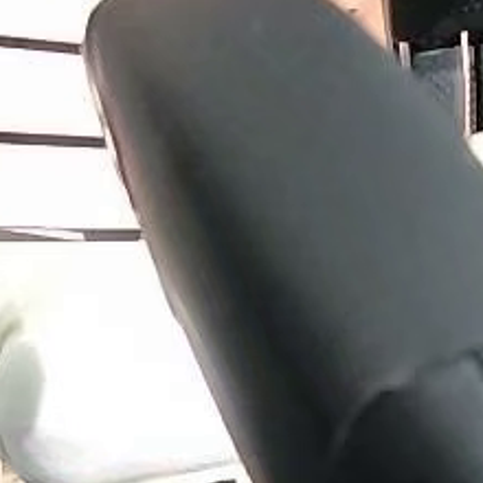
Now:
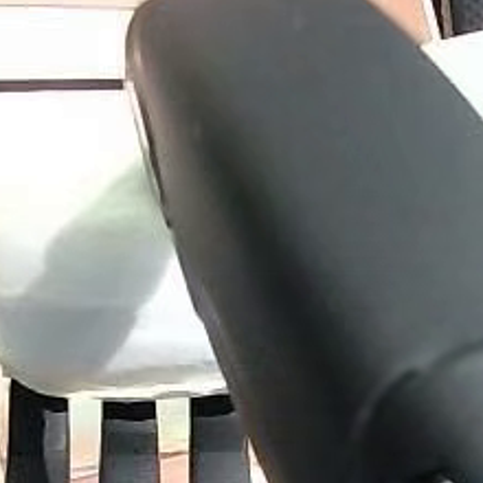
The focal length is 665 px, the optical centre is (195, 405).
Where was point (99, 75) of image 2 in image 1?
hidden
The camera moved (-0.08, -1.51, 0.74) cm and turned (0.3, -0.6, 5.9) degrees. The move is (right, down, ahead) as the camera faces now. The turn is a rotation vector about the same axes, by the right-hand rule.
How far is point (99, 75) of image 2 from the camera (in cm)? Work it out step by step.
In image 1: hidden, so can't triangulate
Estimated depth: about 48.0 cm
